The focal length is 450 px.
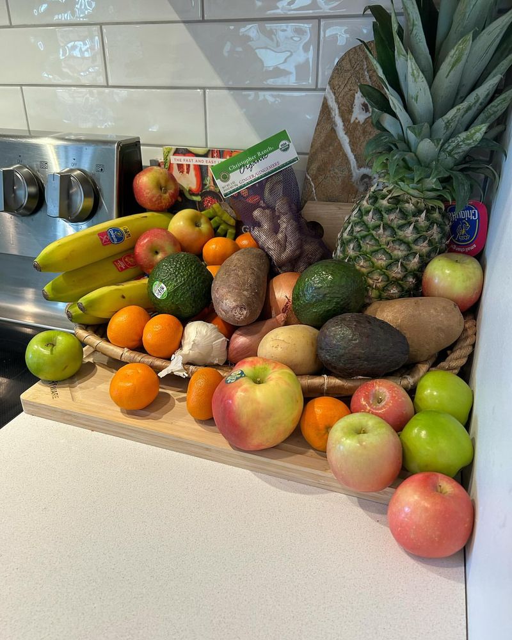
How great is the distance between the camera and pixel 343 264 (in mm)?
739

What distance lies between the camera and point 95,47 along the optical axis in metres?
1.06

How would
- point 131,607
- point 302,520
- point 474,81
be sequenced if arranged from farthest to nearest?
point 474,81, point 302,520, point 131,607

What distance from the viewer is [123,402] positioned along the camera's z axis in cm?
68

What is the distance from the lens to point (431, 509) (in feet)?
1.58

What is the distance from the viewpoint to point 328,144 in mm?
940

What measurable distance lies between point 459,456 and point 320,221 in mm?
555

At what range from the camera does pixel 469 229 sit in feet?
2.65

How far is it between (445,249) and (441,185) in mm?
127

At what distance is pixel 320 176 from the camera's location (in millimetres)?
970

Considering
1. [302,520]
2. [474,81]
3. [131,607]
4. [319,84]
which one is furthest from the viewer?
[319,84]

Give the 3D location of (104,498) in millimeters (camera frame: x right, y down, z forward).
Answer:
(-196, 230, 580)

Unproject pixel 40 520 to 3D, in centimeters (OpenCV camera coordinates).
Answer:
(-26, 24, 55)

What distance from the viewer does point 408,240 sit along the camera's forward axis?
2.53 feet

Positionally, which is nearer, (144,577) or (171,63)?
(144,577)

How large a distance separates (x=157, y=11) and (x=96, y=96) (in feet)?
0.85

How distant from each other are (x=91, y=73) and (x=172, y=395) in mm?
840

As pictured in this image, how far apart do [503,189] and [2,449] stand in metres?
0.85

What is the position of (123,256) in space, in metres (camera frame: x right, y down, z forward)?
(-0.29, -0.14, 0.97)

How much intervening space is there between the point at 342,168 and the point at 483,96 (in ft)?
1.04

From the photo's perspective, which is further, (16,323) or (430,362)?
(16,323)

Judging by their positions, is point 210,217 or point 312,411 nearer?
point 312,411

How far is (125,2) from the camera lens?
3.25 ft
